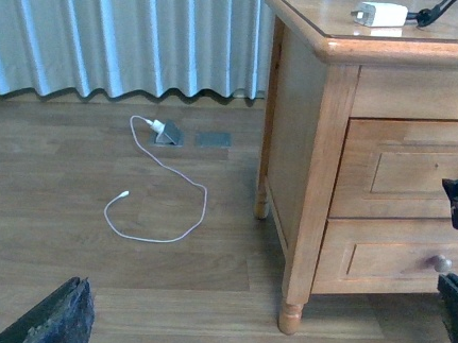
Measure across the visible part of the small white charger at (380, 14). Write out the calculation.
Actual size ~ 6.7 cm
Endpoints: (351, 14), (407, 14)
Size in pixels = 407 - 351 = 56 px
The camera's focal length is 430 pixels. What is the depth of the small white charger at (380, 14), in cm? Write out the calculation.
Distance = focal length * actual size / size in pixels = 430 * 6.7 / 56 = 51.4 cm
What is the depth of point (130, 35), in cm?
162.9
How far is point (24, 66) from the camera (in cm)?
168.4
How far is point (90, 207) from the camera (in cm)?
109.4
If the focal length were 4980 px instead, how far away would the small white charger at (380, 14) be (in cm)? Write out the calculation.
Distance = focal length * actual size / size in pixels = 4980 * 6.7 / 56 = 595.8 cm
